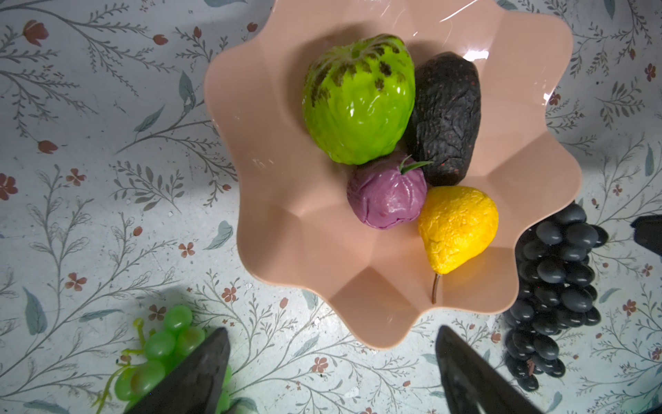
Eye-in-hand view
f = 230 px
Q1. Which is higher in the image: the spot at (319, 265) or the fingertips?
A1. the spot at (319, 265)

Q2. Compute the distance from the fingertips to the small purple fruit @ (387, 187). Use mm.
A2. 95 millimetres

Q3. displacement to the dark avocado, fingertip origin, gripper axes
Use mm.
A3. 77 millimetres to the right, then 56 millimetres up, then 103 millimetres forward

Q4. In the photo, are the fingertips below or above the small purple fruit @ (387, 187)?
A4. below

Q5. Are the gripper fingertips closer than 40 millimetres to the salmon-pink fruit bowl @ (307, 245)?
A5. no

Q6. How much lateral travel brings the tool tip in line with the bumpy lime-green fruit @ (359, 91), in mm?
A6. 16 millimetres to the right

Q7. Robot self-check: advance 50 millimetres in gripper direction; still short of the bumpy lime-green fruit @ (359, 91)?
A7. yes

